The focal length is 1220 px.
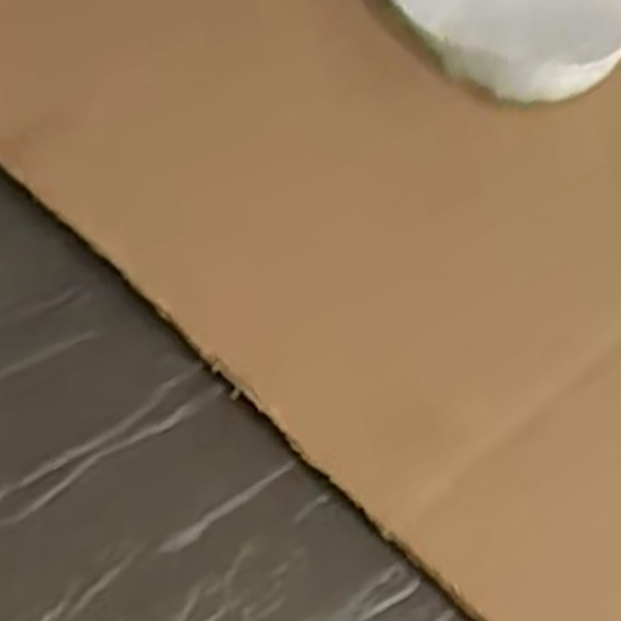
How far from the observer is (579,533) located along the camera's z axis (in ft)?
1.267

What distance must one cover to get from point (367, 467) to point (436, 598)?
0.048 metres

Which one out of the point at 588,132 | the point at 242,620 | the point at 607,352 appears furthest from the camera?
the point at 588,132

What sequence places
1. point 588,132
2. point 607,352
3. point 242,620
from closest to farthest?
point 242,620 → point 607,352 → point 588,132

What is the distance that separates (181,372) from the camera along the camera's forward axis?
17.20 inches

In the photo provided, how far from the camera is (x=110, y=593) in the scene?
0.376 m

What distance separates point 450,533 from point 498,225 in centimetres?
12.2

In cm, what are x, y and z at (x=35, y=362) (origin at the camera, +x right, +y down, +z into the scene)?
(-9.8, 1.8, 43.8)

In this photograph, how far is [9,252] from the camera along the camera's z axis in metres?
0.470

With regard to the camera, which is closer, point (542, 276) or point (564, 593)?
point (564, 593)

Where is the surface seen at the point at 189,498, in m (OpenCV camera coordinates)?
(-0.039, 0.061, 0.401)

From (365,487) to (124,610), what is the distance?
0.280 ft

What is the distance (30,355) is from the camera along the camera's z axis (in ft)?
1.442

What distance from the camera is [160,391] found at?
16.95 inches

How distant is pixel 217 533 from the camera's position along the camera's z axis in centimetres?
39.3

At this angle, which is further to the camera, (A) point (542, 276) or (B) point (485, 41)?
(B) point (485, 41)

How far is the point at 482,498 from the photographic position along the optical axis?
39.5 centimetres

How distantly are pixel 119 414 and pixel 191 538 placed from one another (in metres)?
0.055

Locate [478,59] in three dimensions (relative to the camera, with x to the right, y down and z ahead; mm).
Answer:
(69, -103, 496)

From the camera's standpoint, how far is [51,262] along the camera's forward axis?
1.533 feet

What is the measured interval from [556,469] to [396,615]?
2.79 inches

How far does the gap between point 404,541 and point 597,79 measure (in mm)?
211
